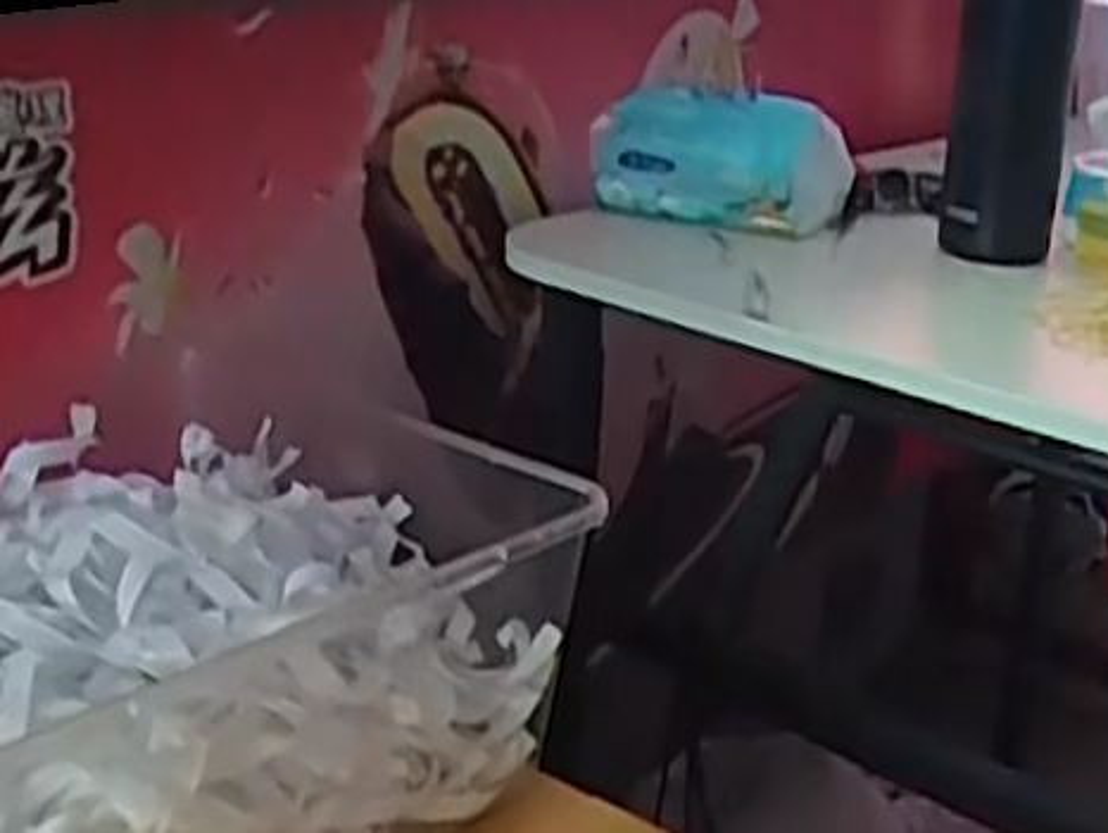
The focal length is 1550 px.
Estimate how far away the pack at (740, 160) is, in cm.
90.3
